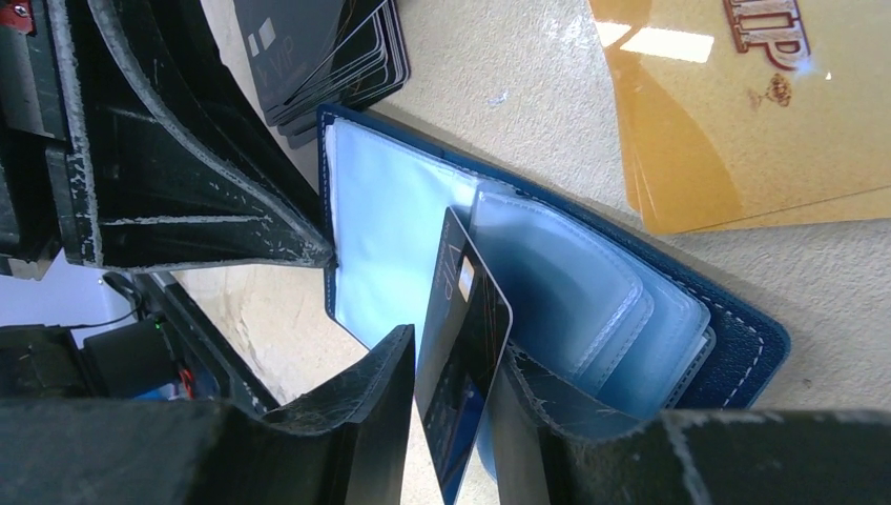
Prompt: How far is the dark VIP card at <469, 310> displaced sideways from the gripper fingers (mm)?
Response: right by 6 millimetres

